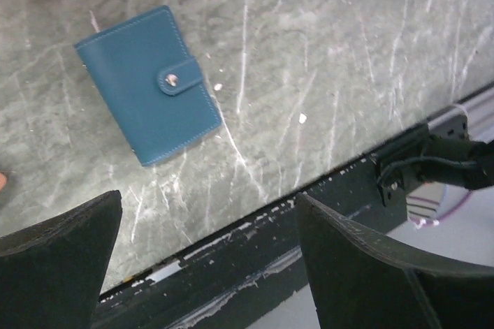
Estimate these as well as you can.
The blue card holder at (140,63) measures 78 mm across.
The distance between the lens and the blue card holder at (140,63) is 226 mm.
